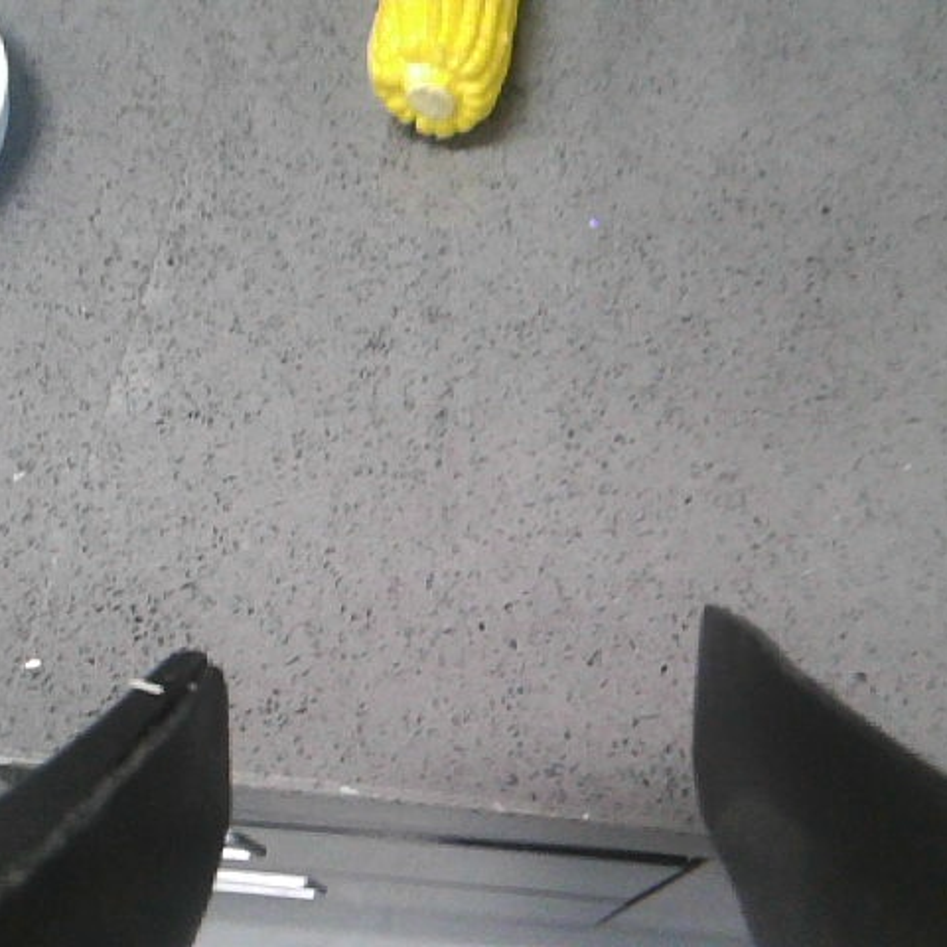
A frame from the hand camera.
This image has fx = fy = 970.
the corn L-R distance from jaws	left 0.8 cm
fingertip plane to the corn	27.2 cm
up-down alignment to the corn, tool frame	up 8.1 cm
